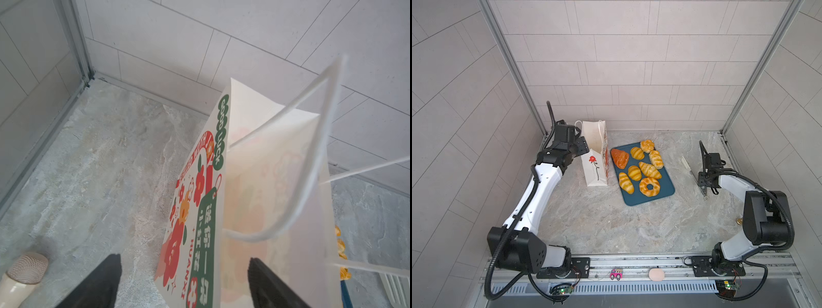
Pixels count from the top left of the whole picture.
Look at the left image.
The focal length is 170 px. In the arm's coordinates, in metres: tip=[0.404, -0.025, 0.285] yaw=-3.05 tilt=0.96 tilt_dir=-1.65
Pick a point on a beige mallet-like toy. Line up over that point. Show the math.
Beige mallet-like toy: at (22, 272)
Going straight down, the gripper lands at: (149, 260)
Gap right in the picture ≈ -0.184 m
Gap up in the picture ≈ -0.012 m
Picture right, in the arm's axes = (cos(yaw), sin(yaw)) = (cos(-3.05), sin(-3.05)) = (-0.996, -0.091)
Picture up, in the arm's axes = (-sin(yaw), cos(yaw)) = (0.091, -0.996)
Move = gap right * picture right + gap up * picture up = -0.184 * (-0.996, -0.091) + (-0.012) * (0.091, -0.996) = (0.182, 0.029) m
Goal = tip + move = (0.404, -0.025) + (0.182, 0.029) = (0.586, 0.004) m
Distance to move = sqrt(0.182^2 + 0.029^2) = 0.184 m
Lined up to begin with (within 0.02 m)? 0.184 >= 0.02, so no
